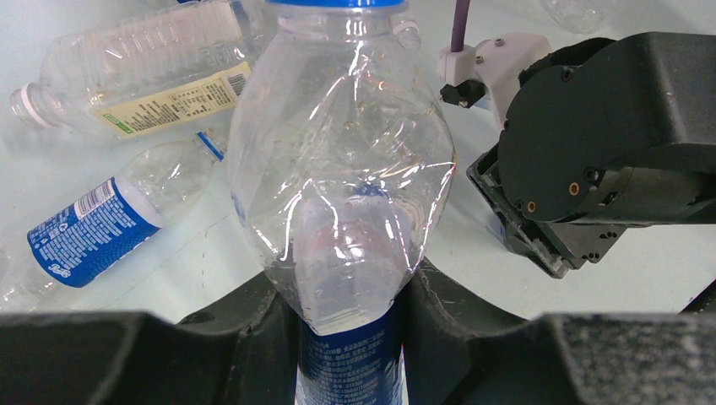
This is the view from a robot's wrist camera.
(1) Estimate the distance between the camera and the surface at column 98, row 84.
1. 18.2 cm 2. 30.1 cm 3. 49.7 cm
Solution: 2
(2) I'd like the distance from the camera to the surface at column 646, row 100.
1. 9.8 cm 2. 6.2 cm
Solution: 1
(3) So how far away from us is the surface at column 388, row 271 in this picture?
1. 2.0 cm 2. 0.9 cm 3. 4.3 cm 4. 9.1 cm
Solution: 4
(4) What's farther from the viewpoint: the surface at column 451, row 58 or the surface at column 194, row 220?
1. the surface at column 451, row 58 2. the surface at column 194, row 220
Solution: 2
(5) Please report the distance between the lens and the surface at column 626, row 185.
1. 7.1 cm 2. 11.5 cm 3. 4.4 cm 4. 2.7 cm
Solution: 2
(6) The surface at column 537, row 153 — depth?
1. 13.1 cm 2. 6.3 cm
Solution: 1
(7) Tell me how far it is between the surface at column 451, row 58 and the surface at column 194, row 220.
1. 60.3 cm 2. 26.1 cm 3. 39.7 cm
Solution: 2
